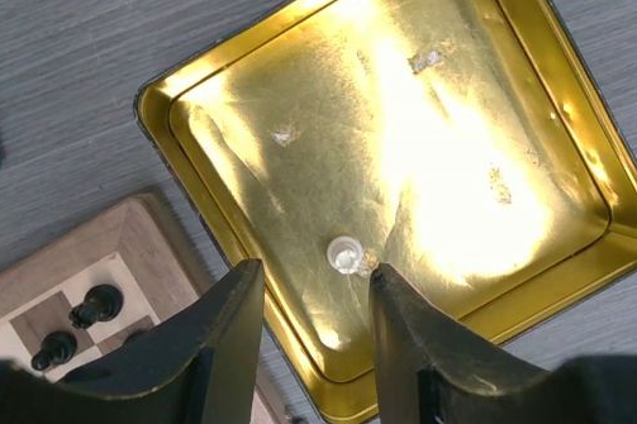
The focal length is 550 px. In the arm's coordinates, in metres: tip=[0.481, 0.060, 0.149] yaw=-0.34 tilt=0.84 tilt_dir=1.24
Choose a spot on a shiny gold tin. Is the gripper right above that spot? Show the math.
Shiny gold tin: at (391, 119)
Spot straight below the gripper: (320, 235)
Offset right in the picture ≈ 0.036 m
Offset up in the picture ≈ 0.058 m
Picture right, in the arm's axes = (cos(yaw), sin(yaw)) = (cos(-0.34), sin(-0.34)) = (0.943, -0.333)
Picture up, in the arm's axes = (-sin(yaw), cos(yaw)) = (0.333, 0.943)
Move = offset right * picture right + offset up * picture up = 0.036 * (0.943, -0.333) + 0.058 * (0.333, 0.943) = (0.053, 0.043) m
Goal = tip + move = (0.481, 0.060) + (0.053, 0.043) = (0.534, 0.103) m
Distance to move = sqrt(0.053^2 + 0.043^2) = 0.068 m
Lined up (within 0.02 m)? 0.068 >= 0.02, so no
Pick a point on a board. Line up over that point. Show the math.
Board: at (123, 251)
Spot straight below the gripper: (320, 235)
Offset right in the picture ≈ -0.092 m
Offset up in the picture ≈ -0.005 m
Picture right, in the arm's axes = (cos(yaw), sin(yaw)) = (cos(-0.34), sin(-0.34)) = (0.943, -0.333)
Picture up, in the arm's axes = (-sin(yaw), cos(yaw)) = (0.333, 0.943)
Move = offset right * picture right + offset up * picture up = -0.092 * (0.943, -0.333) + (-0.005) * (0.333, 0.943) = (-0.088, 0.026) m
Goal = tip + move = (0.481, 0.060) + (-0.088, 0.026) = (0.393, 0.086) m
Distance to move = sqrt((-0.088)^2 + 0.026^2) = 0.092 m
Lined up already (within 0.02 m)? 0.092 >= 0.02, so no
